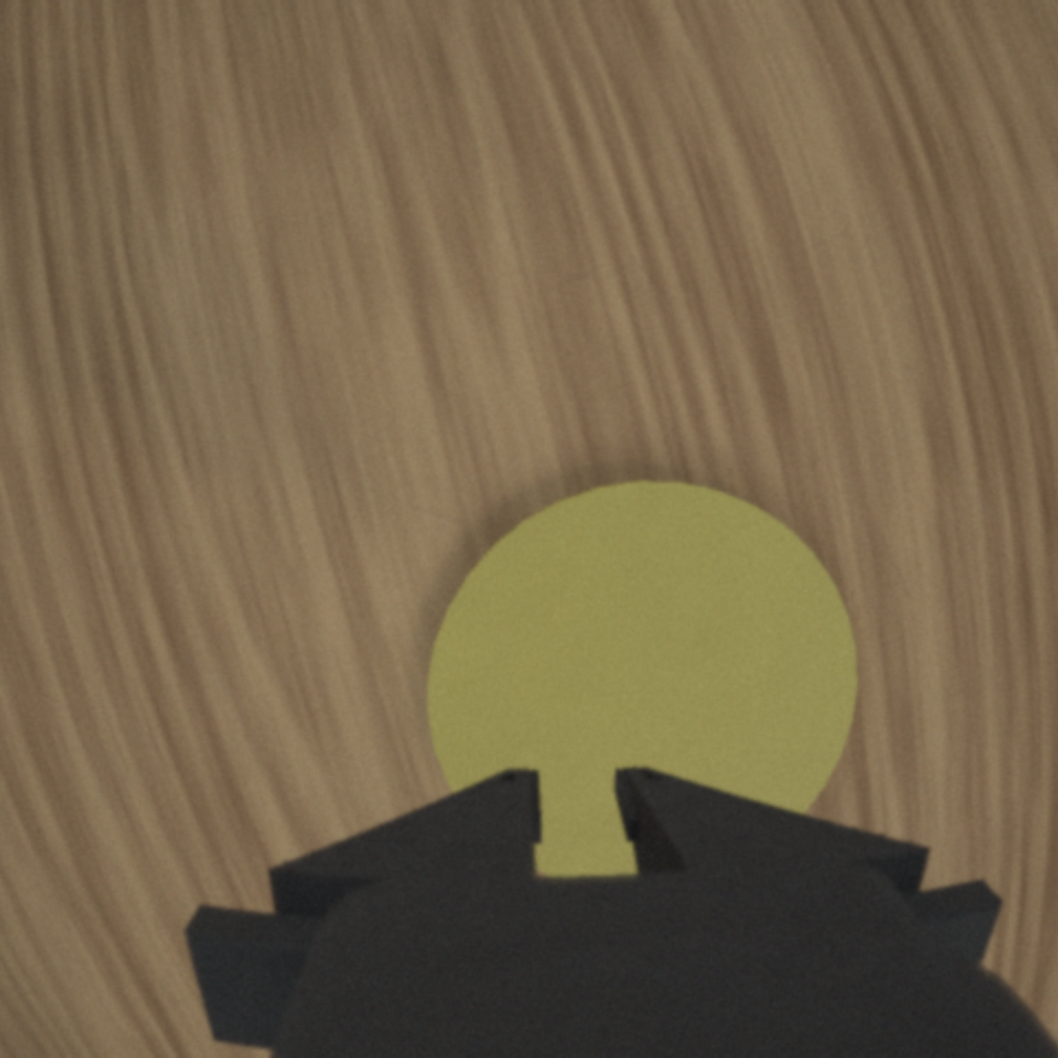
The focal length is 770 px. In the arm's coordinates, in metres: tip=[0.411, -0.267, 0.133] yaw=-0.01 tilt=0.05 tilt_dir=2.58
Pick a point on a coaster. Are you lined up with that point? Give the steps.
Coaster: at (642, 662)
Going straight down, the gripper lands at: (569, 697)
Error right in the image ≈ 0.016 m
Error up in the image ≈ 0.008 m
Image right, in the arm's axes = (cos(yaw), sin(yaw)) = (cos(-0.01), sin(-0.01)) = (1.000, -0.010)
Image up, in the arm's axes = (-sin(yaw), cos(yaw)) = (0.010, 1.000)
Move = error right * image right + error up * image up = 0.016 * (1.000, -0.010) + 0.008 * (0.010, 1.000) = (0.016, 0.008) m
Goal = tip + move = (0.411, -0.267) + (0.016, 0.008) = (0.427, -0.259) m
Distance to move = sqrt(0.016^2 + 0.008^2) = 0.018 m
Lined up (within 0.02 m)? 0.018 < 0.02, so yes
